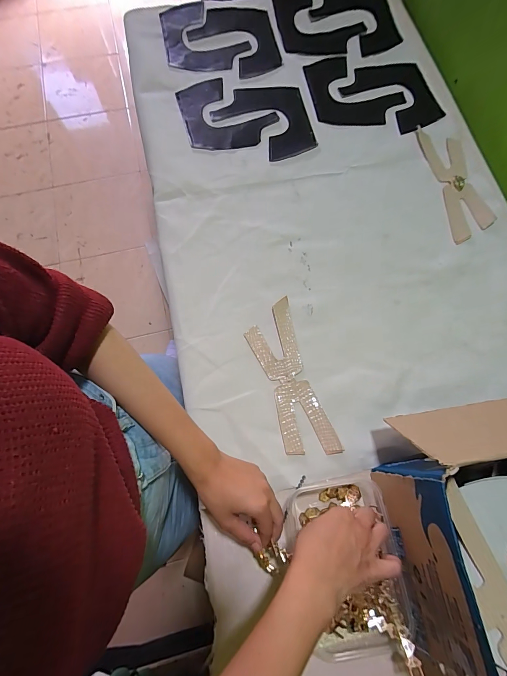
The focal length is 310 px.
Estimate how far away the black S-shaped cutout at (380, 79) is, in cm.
62.1
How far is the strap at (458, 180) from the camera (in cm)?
56.0
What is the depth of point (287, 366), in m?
0.462
